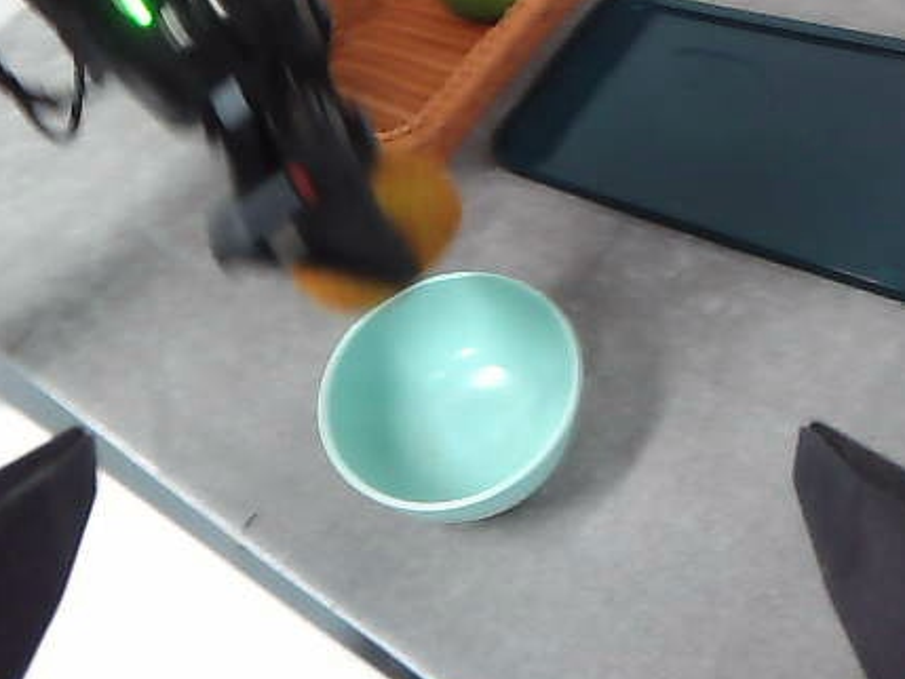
Prompt: What's the approach distance from the fingertips to the bowl at column 450, row 389, in cm?
Response: 30.8 cm

Prompt: how far from the black tray at column 842, row 154 are the gripper tips right now
Give it in cm.
Response: 43.9 cm

